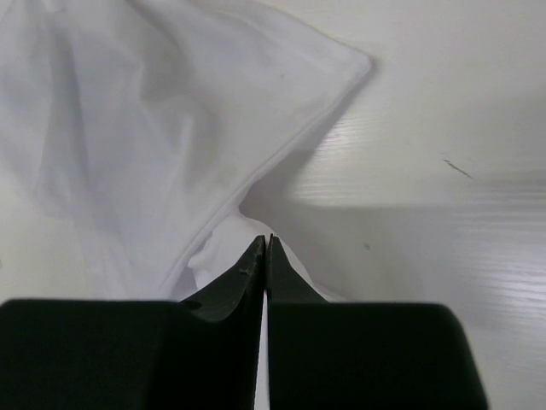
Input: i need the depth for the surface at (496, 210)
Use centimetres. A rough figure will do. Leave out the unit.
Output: 19
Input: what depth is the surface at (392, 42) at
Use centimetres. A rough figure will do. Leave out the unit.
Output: 19
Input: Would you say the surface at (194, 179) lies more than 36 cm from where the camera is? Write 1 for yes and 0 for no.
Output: 0
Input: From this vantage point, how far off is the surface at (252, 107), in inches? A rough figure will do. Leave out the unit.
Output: 9
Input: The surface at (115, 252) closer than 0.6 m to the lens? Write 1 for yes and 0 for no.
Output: 1
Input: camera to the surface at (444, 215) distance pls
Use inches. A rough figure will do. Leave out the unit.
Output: 8
